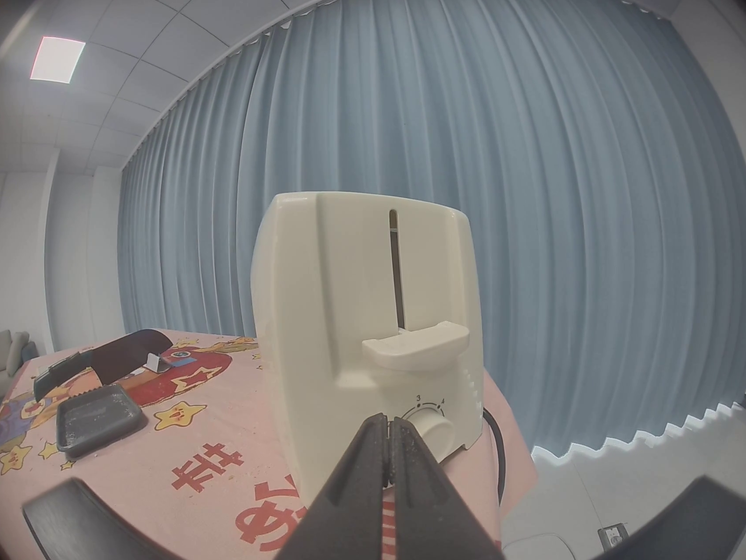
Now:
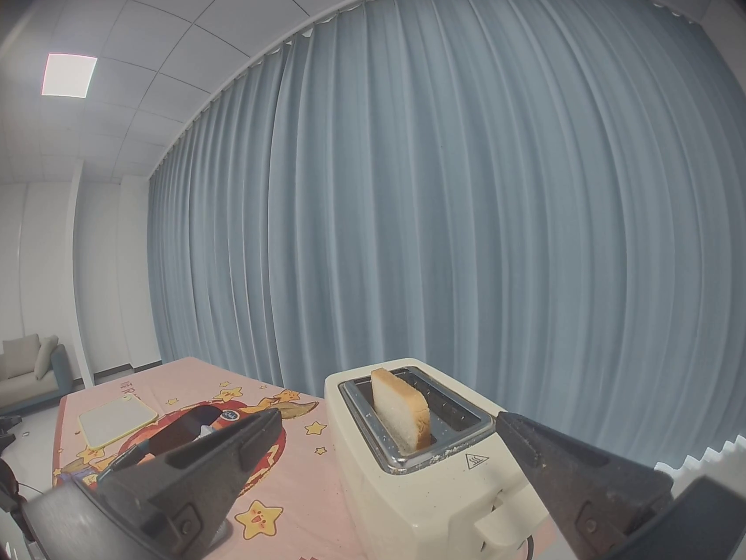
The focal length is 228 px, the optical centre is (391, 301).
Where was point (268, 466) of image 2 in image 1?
[206, 379]
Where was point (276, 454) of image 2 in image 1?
[217, 372]
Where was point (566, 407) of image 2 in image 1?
[535, 369]
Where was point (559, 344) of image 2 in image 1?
[522, 302]
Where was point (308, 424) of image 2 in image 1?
[256, 353]
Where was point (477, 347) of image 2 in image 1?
hidden
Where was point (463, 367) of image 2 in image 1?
hidden
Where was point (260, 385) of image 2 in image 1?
[217, 336]
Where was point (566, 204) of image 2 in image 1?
[519, 168]
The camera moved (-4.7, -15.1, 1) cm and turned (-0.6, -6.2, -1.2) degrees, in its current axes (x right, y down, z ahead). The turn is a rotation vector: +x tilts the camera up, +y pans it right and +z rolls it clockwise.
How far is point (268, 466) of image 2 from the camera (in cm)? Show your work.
In image 1: (206, 379)
Lens distortion: too large to triangulate
Depth by eye ≈ 27.9 cm
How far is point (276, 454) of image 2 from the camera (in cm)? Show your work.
In image 1: (217, 372)
Lens distortion: too large to triangulate
Depth by eye ≈ 30.7 cm
